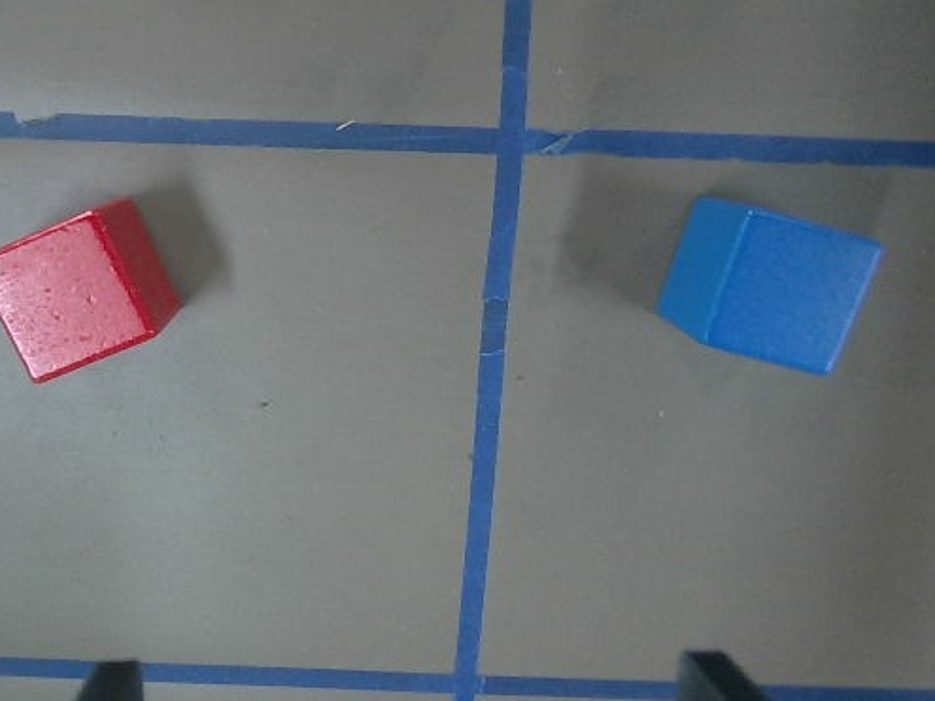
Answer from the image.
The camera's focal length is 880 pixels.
In reality, the red block at (78, 291) is 6.1 cm wide.
A gripper closing on the blue block at (765, 284) needs an opening of about 6.4 cm.
The estimated depth of the red block at (78, 291) from the camera is 30.4 cm.
The distance from the blue block at (765, 284) to the red block at (78, 291) is 23.5 cm.
